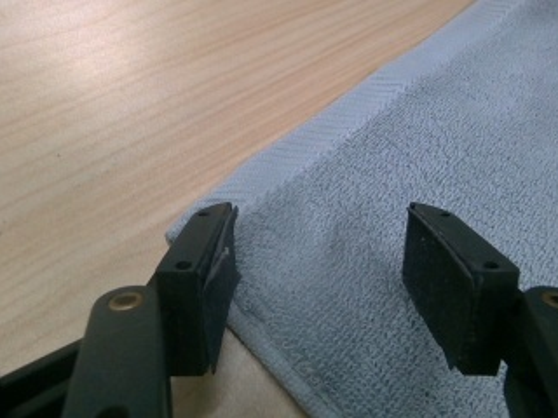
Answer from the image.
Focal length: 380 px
Tell me how far it is between the surface at 471,340 and the towel at 480,131. Tell me briefly. 12.0 cm
Tell me how far it is between the surface at 394,21 and the surface at 408,133. Tell me briefly. 8.7 cm
Tell me how far it is between the surface at 53,279 and the surface at 356,354. Tell me briefly. 8.4 cm
Tell me how far it is between the surface at 227,80 and the surface at 286,293. Tell me briefly. 9.9 cm
ok so the towel at 480,131 and the surface at 394,21, which one is further away from the camera in this shot
Answer in a sentence. It would be the surface at 394,21.
Tell me the distance between the camera and the surface at 286,293. Tell me briefly. Close to 9.4 cm.
Which is at less depth: the surface at 227,80 or the surface at 53,279? Answer in a sentence. The surface at 53,279 sits closer.
What depth does the camera see the surface at 471,340 at? Answer in a sentence. The surface at 471,340 sits about 7.1 cm away.
